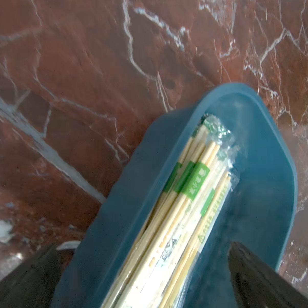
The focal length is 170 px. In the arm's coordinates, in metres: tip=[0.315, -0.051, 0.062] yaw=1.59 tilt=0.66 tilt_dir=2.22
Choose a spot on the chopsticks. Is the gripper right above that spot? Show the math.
Chopsticks: at (188, 198)
Where the gripper would land: (107, 214)
Gap right in the image ≈ 0.048 m
Gap up in the image ≈ 0.015 m
Image right, in the arm's axes = (cos(yaw), sin(yaw)) = (cos(1.59), sin(1.59)) = (-0.019, 1.000)
Image up, in the arm's axes = (-sin(yaw), cos(yaw)) = (-1.000, -0.019)
Move = gap right * image right + gap up * image up = 0.048 * (-0.019, 1.000) + 0.015 * (-1.000, -0.019) = (-0.016, 0.048) m
Target = tip + move = (0.315, -0.051) + (-0.016, 0.048) = (0.299, -0.003) m
Length of the move = sqrt((-0.016)^2 + 0.048^2) = 0.051 m
Lined up (within 0.02 m)? 0.051 >= 0.02, so no
